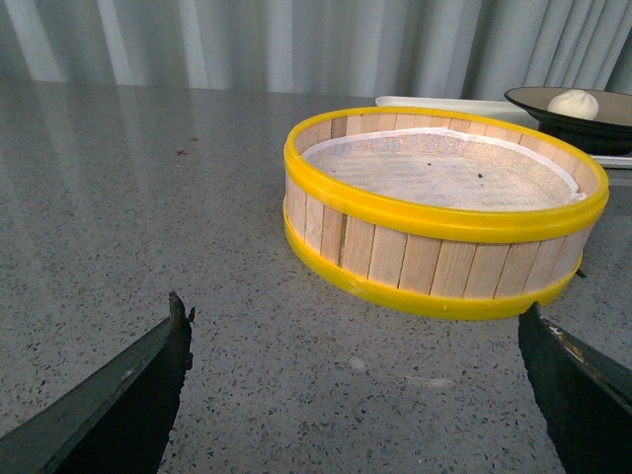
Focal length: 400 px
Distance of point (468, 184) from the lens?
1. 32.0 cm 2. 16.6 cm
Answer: 1
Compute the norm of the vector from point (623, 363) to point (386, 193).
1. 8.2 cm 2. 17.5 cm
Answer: 2
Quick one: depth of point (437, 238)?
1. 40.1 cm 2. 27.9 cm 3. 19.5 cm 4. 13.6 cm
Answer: 3
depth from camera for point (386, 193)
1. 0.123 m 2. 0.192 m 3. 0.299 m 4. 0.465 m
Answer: 3
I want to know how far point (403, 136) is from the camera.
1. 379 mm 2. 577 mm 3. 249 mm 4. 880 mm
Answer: 1
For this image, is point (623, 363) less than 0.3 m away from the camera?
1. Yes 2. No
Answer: 1
